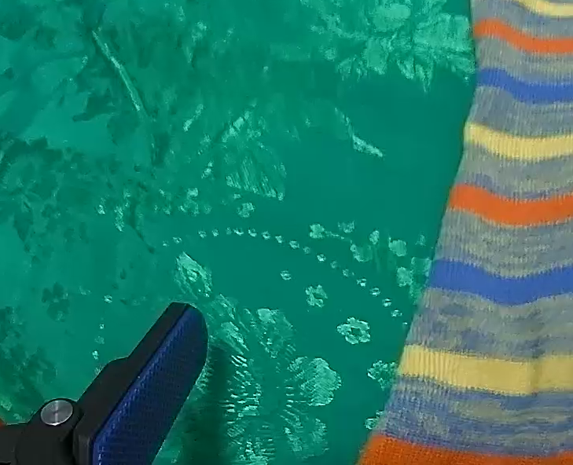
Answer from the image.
The green bedspread at (112, 120): more than 10 cm from the lens or not? (Y/N)
=> Y
Which is the closer of the two, the point at (336, 392) or the point at (133, 146)? Answer in a sentence.
=> That's the point at (336, 392).
Along the viewing direction, how far away is the point at (569, 217)? (in cm) Tell me briefly.
=> Close to 13.2 cm.
quick q: the point at (279, 97) under 11 cm from the cam? (Y/N)
=> N
